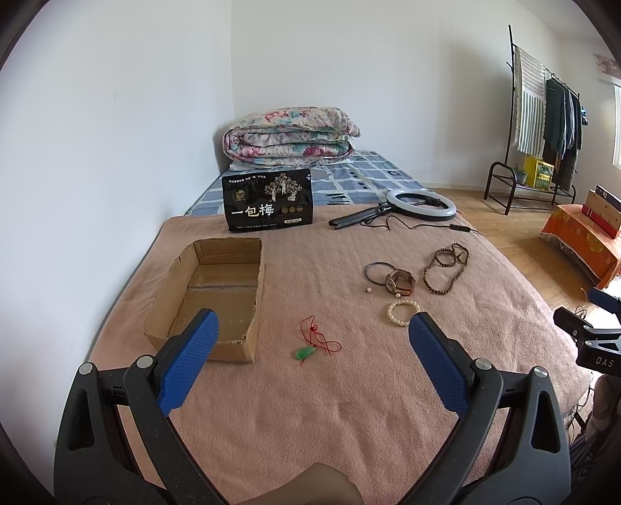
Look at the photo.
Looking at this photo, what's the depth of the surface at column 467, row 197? around 1751 millimeters
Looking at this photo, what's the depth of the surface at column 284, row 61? around 1308 millimeters
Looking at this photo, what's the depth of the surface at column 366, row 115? around 1561 millimeters
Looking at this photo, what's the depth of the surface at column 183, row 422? around 220 millimeters
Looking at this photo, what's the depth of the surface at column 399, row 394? around 262 millimeters
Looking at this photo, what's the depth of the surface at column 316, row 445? around 212 millimeters
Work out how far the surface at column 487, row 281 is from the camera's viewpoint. around 429 millimeters
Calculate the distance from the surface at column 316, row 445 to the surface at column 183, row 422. around 178 millimeters
